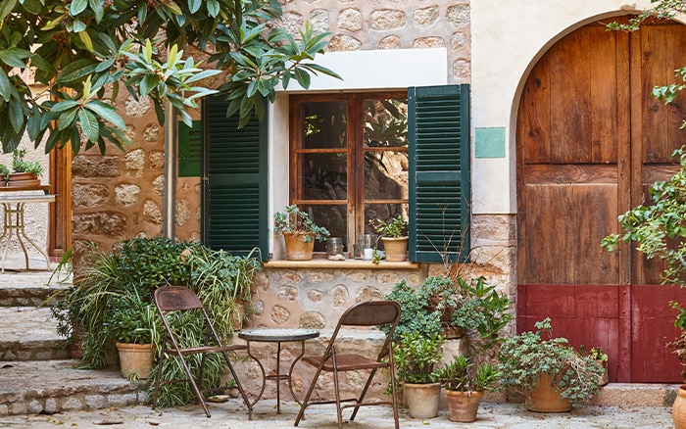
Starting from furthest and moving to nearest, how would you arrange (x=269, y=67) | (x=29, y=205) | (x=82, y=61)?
(x=29, y=205), (x=269, y=67), (x=82, y=61)

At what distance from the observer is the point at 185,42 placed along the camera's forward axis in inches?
280

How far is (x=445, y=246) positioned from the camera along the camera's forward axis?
6.81 meters

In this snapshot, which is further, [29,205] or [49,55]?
[29,205]

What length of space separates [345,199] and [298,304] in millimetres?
879

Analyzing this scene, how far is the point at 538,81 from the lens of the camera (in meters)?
6.93

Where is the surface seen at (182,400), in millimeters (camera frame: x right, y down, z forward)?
(-1096, 1270, 6602)

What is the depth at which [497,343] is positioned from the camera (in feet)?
22.2

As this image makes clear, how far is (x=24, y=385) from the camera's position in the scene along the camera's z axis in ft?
20.6

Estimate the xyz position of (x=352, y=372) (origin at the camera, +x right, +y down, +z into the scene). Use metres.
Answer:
(0.06, 1.09, 6.66)

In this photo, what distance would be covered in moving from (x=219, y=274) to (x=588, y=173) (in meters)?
2.73

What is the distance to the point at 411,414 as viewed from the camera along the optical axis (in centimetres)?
630

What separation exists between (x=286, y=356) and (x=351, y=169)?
151 cm

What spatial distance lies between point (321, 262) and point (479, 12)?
7.00 ft

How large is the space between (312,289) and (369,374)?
88cm

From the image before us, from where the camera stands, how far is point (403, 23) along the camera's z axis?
276 inches

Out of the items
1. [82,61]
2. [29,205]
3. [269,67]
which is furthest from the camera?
[29,205]

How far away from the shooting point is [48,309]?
27.4ft

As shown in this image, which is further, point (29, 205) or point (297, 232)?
point (29, 205)

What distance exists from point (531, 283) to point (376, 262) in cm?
112

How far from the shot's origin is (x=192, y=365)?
660cm

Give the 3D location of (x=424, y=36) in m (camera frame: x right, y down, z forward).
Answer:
(0.59, -1.29, 6.98)

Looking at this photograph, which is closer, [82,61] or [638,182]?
[82,61]
